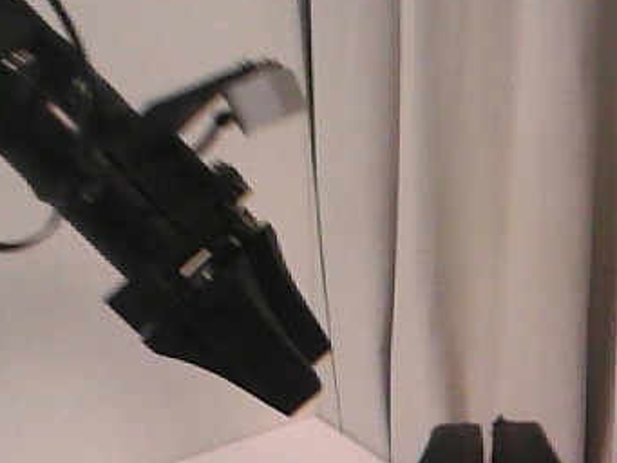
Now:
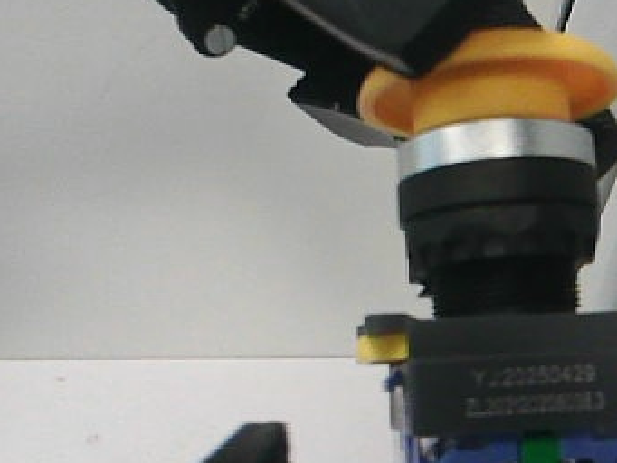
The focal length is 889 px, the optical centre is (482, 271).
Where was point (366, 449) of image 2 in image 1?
out of view
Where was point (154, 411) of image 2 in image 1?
out of view
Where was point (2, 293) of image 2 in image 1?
out of view
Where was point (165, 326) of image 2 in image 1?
out of view
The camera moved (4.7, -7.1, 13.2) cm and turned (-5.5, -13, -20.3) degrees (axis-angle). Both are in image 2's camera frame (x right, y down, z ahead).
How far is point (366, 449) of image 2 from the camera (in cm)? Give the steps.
Match in image 1: out of view, so can't triangulate
Estimated depth ~ 85.5 cm
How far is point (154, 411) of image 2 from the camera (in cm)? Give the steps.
Match in image 1: out of view, so can't triangulate
Estimated depth ~ 81.0 cm
